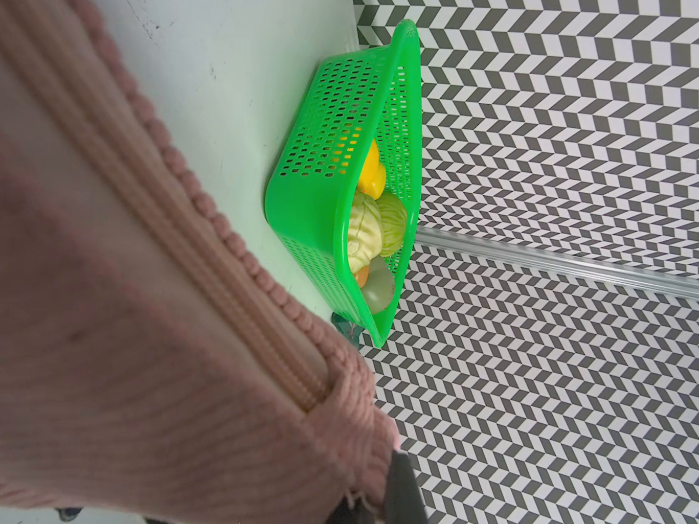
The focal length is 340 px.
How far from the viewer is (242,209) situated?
0.995 feet

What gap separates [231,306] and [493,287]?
0.814 meters

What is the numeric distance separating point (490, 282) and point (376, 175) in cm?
50.7

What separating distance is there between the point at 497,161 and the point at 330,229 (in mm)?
432

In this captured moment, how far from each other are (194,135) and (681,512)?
0.912 metres

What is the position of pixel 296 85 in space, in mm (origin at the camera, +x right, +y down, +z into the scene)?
(-53, -167, 346)

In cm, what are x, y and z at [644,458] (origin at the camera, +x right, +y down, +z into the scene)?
(54.3, 34.0, 63.6)

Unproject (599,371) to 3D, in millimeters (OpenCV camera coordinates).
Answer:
(510, 209, 707)

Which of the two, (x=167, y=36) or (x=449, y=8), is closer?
(x=167, y=36)

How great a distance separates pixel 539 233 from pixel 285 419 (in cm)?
79.3

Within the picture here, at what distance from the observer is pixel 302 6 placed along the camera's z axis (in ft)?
1.079

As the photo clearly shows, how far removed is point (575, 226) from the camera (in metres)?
0.687

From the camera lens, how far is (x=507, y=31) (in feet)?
1.342

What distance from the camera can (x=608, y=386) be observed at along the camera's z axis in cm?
69.5

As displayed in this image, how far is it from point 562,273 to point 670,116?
0.416 meters

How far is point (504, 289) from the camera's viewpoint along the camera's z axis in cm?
80.3

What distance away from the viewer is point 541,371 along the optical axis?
726mm

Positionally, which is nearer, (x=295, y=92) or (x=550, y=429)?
(x=295, y=92)

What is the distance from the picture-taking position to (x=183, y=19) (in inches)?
8.24

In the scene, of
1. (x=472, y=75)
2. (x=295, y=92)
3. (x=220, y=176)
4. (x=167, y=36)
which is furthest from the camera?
(x=472, y=75)

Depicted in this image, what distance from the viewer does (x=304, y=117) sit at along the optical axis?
0.333 meters

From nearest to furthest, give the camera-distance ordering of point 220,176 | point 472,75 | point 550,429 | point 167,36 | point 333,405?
point 333,405, point 167,36, point 220,176, point 472,75, point 550,429
